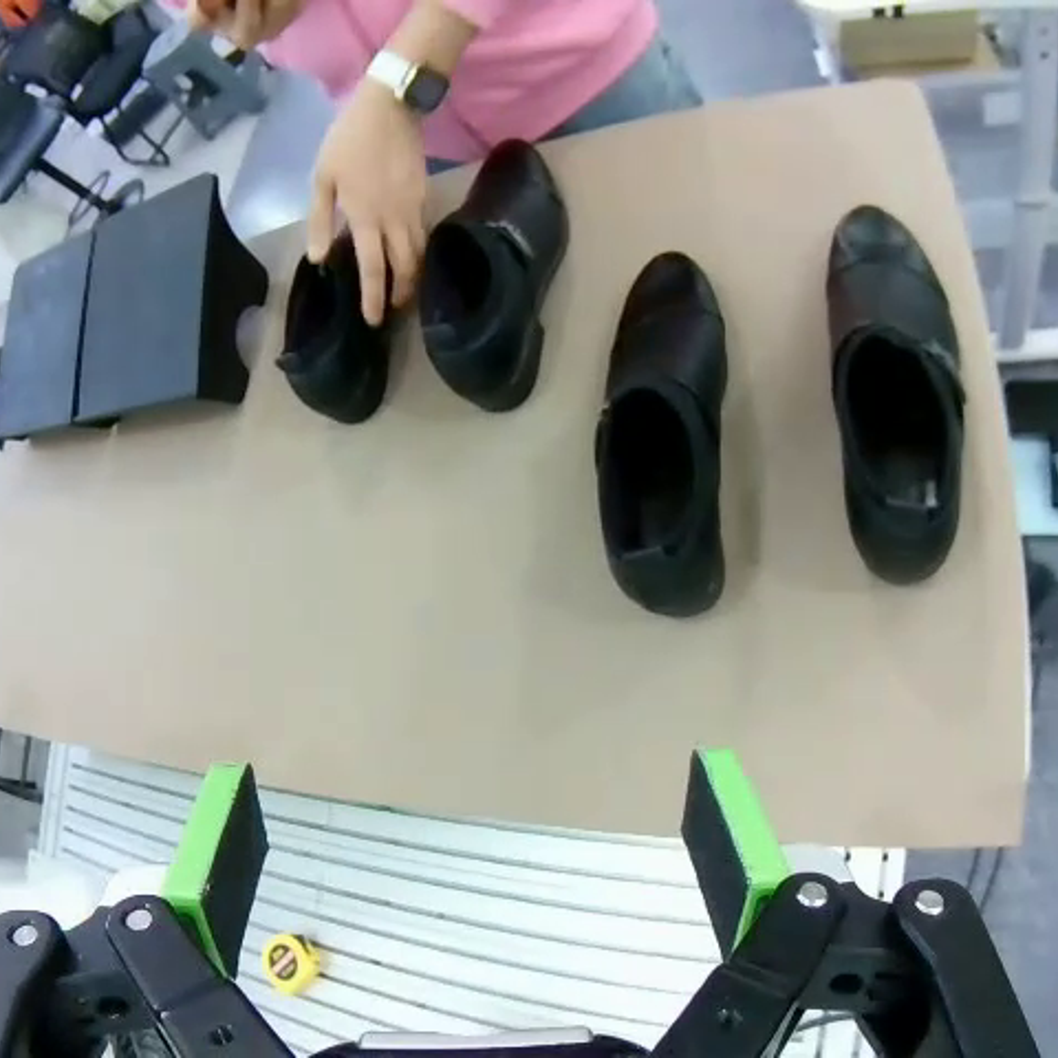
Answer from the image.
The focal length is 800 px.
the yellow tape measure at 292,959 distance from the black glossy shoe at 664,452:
23 inches
